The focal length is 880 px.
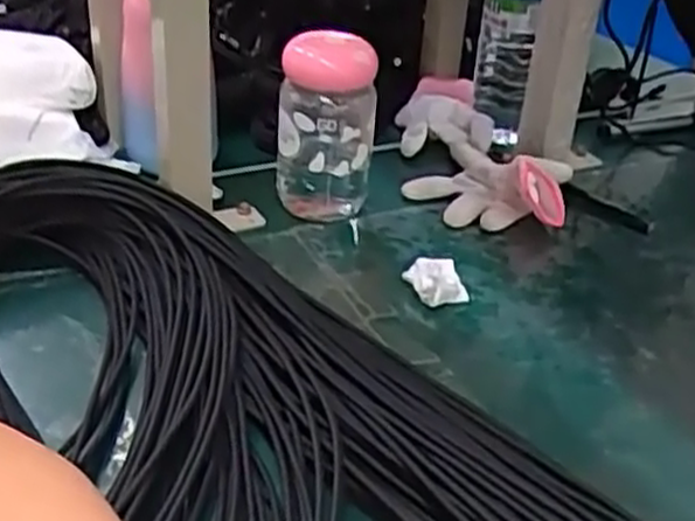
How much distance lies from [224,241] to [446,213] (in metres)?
0.198

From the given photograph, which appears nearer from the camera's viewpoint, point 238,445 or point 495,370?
point 238,445

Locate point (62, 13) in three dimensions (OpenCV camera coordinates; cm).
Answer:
(-28.8, -24.9, 88.5)

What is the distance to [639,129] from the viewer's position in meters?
0.857

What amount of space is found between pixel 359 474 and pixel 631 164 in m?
0.507

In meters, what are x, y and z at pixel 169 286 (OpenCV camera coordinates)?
(-0.110, 0.016, 0.545)

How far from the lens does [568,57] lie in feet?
2.382

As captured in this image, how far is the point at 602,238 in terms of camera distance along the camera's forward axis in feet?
2.273

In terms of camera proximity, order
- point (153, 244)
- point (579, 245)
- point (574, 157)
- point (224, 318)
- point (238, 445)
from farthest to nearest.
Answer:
point (574, 157) → point (579, 245) → point (153, 244) → point (224, 318) → point (238, 445)

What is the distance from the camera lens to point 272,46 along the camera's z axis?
2.656ft

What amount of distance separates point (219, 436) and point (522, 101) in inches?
18.63

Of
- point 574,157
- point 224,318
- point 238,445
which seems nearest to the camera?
point 238,445

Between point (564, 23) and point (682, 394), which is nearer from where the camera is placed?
point (682, 394)

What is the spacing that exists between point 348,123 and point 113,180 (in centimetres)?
16.6

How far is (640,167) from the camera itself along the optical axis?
0.827m

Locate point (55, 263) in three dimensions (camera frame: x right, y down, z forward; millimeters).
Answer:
(-190, 2, 571)

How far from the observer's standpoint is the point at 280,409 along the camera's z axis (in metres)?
0.468

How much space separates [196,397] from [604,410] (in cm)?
23.8

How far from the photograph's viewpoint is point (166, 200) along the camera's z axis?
581 millimetres

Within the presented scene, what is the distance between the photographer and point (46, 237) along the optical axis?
57.3 centimetres

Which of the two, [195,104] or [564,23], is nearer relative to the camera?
[195,104]

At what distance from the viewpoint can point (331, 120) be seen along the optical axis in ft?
2.013

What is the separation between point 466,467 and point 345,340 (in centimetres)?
12.1
